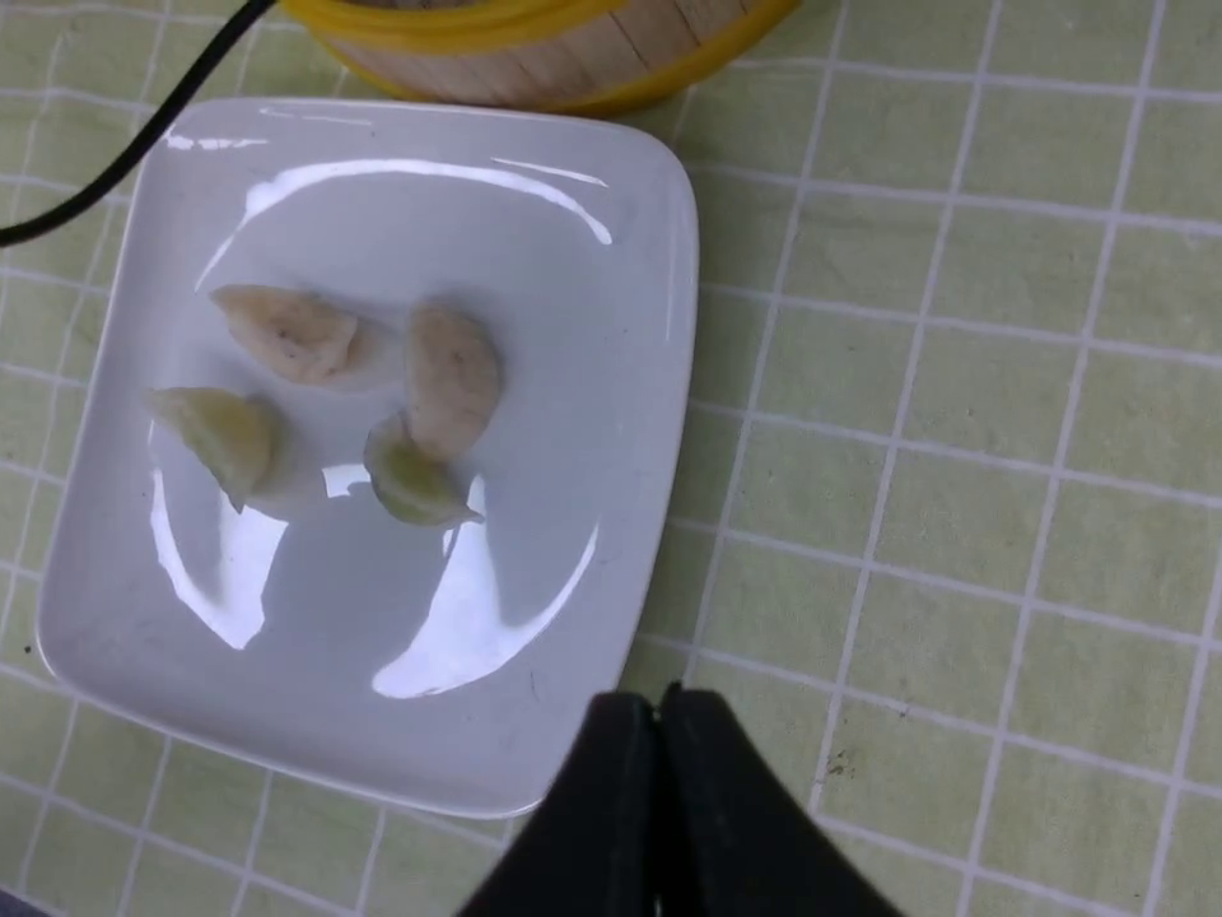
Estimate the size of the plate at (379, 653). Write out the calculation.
Actual span ≈ 23.7 cm
Edges: (300, 775), (457, 108)
Span in the image = √((457 - 300)² + (775 - 108)²) = 685 px
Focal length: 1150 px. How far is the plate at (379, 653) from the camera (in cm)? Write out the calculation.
Distance from the camera = focal length × actual span / span in the image = 1150 × 23.7 / 685 = 39.8 cm
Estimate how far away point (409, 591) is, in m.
0.405
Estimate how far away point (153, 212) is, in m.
0.448
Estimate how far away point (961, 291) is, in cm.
35.9
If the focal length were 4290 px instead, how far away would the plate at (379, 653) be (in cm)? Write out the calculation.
Distance from the camera = focal length × actual span / span in the image = 4290 × 23.7 / 685 = 148.4 cm
